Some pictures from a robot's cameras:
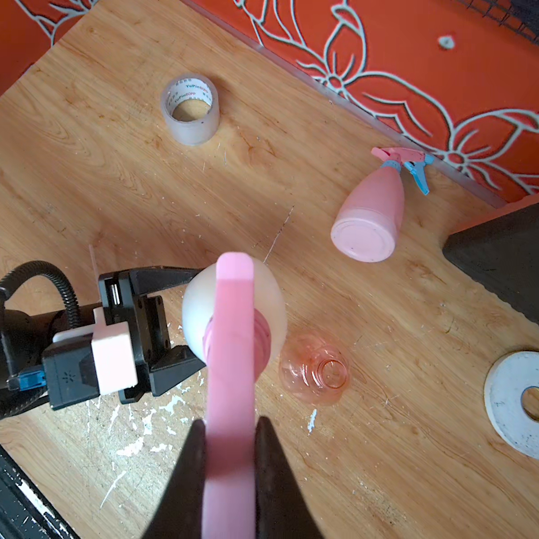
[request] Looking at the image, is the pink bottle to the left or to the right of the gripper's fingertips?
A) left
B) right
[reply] B
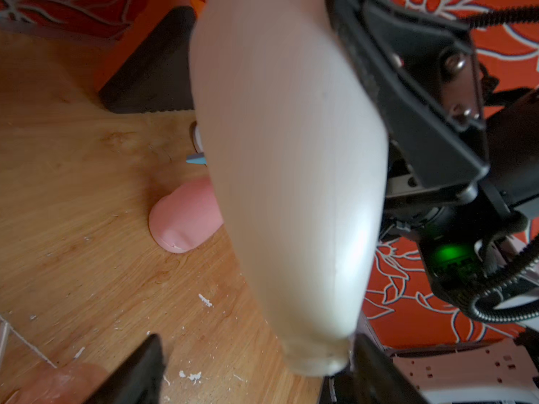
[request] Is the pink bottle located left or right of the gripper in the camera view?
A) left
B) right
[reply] A
